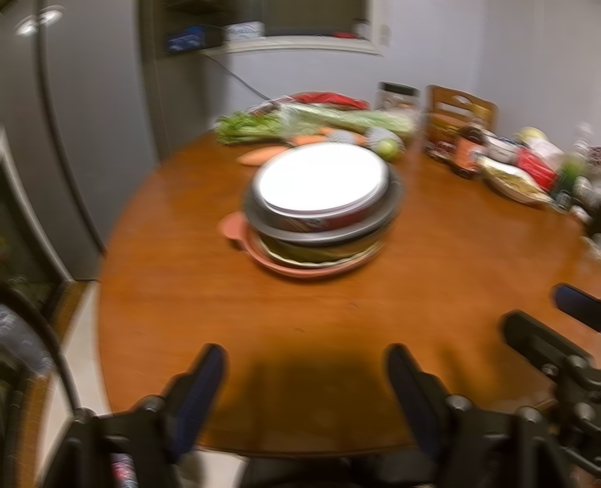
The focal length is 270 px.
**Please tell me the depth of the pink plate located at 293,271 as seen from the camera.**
Somewhere near 21.4 cm.

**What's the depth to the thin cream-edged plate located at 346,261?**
Estimated at 22.5 cm.

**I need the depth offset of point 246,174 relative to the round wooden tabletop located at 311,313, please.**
Point 246,174 sits 20.3 cm further back.

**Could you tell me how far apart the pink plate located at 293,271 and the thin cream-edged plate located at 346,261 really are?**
About 4.6 cm, straight-line.

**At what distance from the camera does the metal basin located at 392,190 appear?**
Close to 21.8 cm.

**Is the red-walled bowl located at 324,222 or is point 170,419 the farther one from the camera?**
Looks like the red-walled bowl located at 324,222.

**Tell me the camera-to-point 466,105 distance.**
Roughly 110.4 cm.

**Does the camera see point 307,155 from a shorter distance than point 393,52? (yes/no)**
Yes

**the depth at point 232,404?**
About 15.6 cm from the camera.

